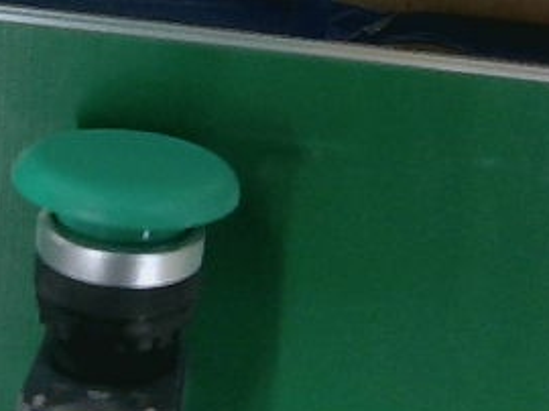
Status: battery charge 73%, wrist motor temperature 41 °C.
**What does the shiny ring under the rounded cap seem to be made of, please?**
Silver-coloured metal

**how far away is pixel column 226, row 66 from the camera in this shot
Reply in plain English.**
The depth of pixel column 226, row 66 is 0.176 m.

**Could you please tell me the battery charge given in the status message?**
73%

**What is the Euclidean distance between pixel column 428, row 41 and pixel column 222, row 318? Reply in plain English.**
The Euclidean distance from pixel column 428, row 41 to pixel column 222, row 318 measures 0.100 m.

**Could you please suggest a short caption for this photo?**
Green mushroom-style push button against a green surface

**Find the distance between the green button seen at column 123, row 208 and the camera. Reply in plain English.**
In camera coordinates, the green button seen at column 123, row 208 has a depth of 0.158 m.

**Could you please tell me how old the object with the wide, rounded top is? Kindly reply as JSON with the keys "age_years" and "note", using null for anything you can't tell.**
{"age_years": null, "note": "The age can't be told from the photo."}

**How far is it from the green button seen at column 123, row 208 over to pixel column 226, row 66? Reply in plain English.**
The direct distance between the green button seen at column 123, row 208 and pixel column 226, row 66 works out to 0.036 m.

